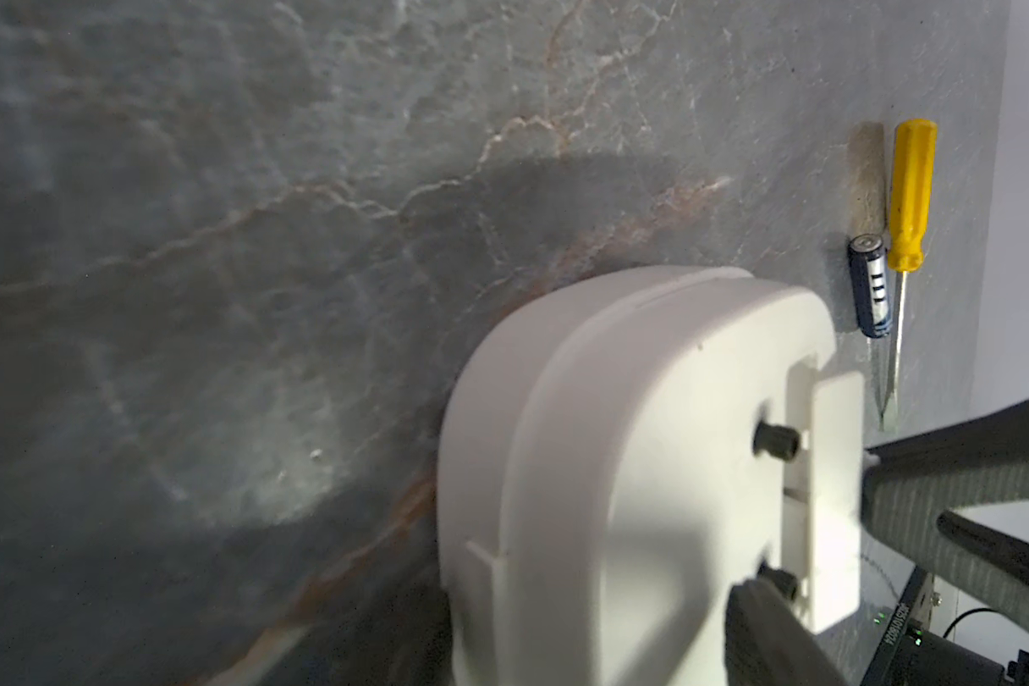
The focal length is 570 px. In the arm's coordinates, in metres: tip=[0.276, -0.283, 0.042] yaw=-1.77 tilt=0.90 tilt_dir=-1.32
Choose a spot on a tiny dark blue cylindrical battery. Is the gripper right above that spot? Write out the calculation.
Tiny dark blue cylindrical battery: at (869, 254)
Spot straight below the gripper: (580, 611)
Offset right in the image ≈ 0.195 m
Offset up in the image ≈ 0.044 m
Image right, in the arm's axes = (cos(yaw), sin(yaw)) = (cos(-1.77), sin(-1.77)) = (-0.198, -0.980)
Image up, in the arm's axes = (-sin(yaw), cos(yaw)) = (0.980, -0.198)
Move = offset right * image right + offset up * image up = 0.195 * (-0.198, -0.980) + 0.044 * (0.980, -0.198) = (0.005, -0.200) m
Goal = tip + move = (0.276, -0.283) + (0.005, -0.200) = (0.281, -0.483) m
Distance to move = sqrt(0.005^2 + (-0.200)^2) = 0.200 m
Lined up (within 0.02 m)? 0.200 >= 0.02, so no
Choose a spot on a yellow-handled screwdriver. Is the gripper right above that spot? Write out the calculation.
Yellow-handled screwdriver: at (914, 137)
Spot straight below the gripper: (580, 611)
Offset right in the image ≈ 0.231 m
Offset up in the image ≈ 0.092 m
Image right, in the arm's axes = (cos(yaw), sin(yaw)) = (cos(-1.77), sin(-1.77)) = (-0.198, -0.980)
Image up, in the arm's axes = (-sin(yaw), cos(yaw)) = (0.980, -0.198)
Move = offset right * image right + offset up * image up = 0.231 * (-0.198, -0.980) + 0.092 * (0.980, -0.198) = (0.044, -0.245) m
Goal = tip + move = (0.276, -0.283) + (0.044, -0.245) = (0.320, -0.528) m
Distance to move = sqrt(0.044^2 + (-0.245)^2) = 0.249 m
Lined up (within 0.02 m)? 0.249 >= 0.02, so no
